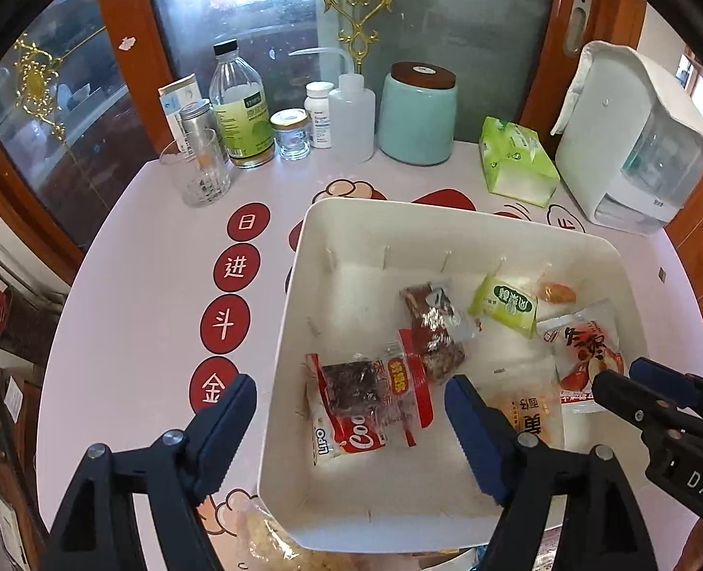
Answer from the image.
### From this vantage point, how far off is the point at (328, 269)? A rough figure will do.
11 in.

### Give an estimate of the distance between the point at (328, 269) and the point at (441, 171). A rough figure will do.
9 in.

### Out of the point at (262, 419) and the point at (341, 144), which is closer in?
The point at (262, 419).

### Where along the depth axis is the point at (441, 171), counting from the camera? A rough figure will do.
15 in.

